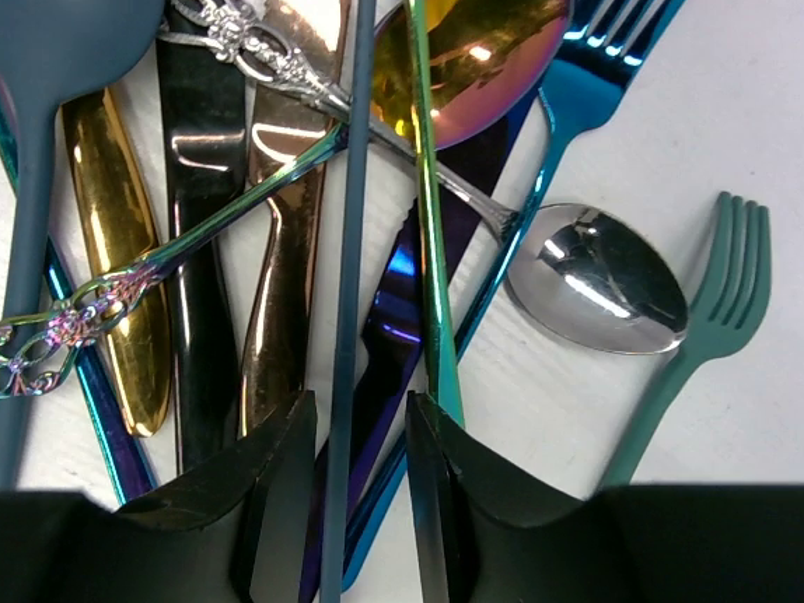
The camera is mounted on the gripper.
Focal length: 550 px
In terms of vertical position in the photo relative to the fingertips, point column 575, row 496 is further down.
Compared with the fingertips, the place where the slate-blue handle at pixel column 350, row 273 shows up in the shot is higher.
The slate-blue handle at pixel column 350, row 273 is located 3.5 cm from the end effector's fingertips.
